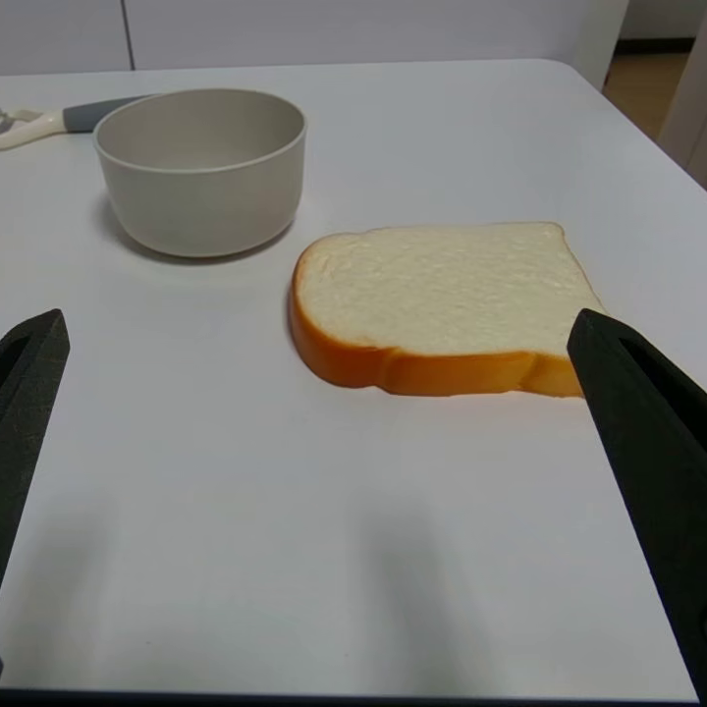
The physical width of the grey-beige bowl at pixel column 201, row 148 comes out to 10.1 centimetres.
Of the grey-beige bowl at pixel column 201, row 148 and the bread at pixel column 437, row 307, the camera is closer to the bread.
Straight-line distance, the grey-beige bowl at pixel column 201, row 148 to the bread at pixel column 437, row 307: 20.3 centimetres.
